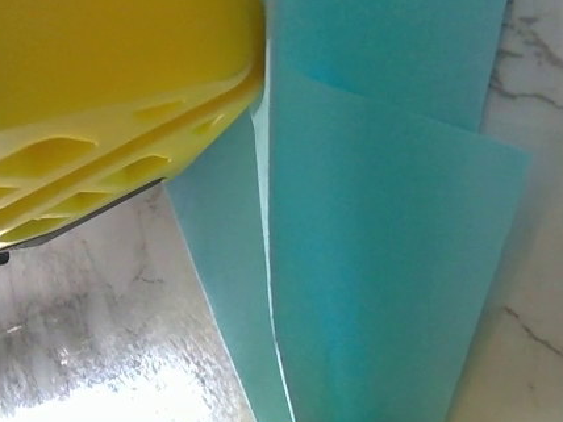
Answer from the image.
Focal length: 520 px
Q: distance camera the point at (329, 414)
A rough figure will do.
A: Approximately 88 mm.
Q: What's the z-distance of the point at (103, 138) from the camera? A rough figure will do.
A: Approximately 64 mm.
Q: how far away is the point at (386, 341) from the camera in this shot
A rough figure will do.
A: Approximately 82 mm.
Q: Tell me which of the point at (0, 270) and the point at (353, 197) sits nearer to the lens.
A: The point at (353, 197).
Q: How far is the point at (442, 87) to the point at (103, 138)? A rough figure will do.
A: Approximately 47 mm.
